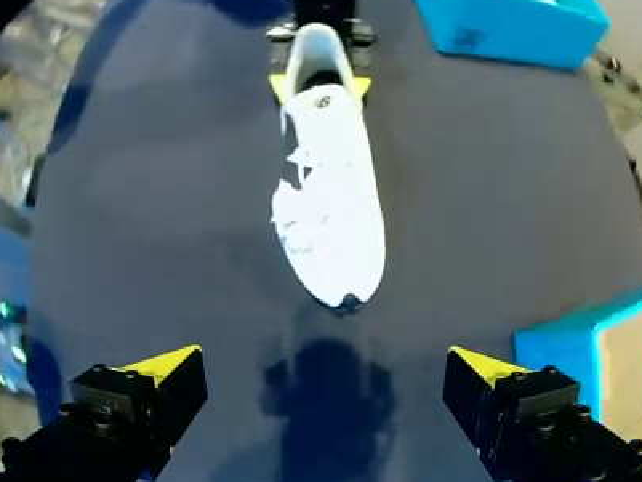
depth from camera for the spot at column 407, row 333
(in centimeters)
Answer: 34.1
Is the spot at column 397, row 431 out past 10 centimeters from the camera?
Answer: Yes.
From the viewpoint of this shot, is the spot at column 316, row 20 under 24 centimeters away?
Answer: No.
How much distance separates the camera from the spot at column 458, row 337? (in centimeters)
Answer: 33.8
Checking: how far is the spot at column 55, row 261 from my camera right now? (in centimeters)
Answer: 36.4
